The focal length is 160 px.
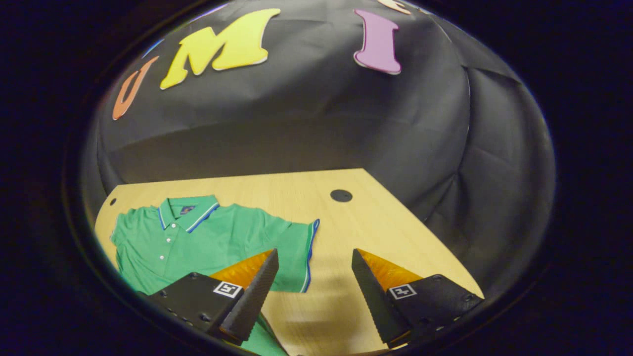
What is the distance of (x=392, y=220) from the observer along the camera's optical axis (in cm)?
28.6

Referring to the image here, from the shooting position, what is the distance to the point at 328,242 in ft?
0.79

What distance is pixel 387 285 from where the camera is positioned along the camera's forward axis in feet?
0.24

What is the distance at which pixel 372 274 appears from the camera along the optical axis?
9.2 cm

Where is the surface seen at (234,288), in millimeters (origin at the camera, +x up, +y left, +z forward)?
(-68, 47, 61)

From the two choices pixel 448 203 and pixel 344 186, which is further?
pixel 448 203

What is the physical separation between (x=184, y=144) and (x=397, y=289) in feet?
1.73

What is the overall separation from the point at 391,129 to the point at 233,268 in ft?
1.63

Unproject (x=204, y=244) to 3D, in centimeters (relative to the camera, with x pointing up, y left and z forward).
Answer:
(-12.0, 19.4, 20.3)

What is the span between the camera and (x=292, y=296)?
5.90 inches

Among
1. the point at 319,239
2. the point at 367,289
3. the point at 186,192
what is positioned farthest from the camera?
the point at 186,192

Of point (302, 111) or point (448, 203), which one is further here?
point (448, 203)

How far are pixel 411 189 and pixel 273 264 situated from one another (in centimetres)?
55.3

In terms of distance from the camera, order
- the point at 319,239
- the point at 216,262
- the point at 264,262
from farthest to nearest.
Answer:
1. the point at 319,239
2. the point at 216,262
3. the point at 264,262

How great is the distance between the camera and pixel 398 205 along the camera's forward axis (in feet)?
1.07

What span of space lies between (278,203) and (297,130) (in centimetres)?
20.9

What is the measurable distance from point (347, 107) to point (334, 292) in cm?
43.8

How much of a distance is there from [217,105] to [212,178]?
24.7cm

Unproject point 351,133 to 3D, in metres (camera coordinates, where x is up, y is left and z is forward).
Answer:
(0.153, -0.094, 0.414)

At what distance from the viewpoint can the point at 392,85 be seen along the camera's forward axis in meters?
0.33

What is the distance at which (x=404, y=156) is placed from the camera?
1.494ft

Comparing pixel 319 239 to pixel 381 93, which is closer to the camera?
pixel 319 239

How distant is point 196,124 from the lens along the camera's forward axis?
0.30 meters
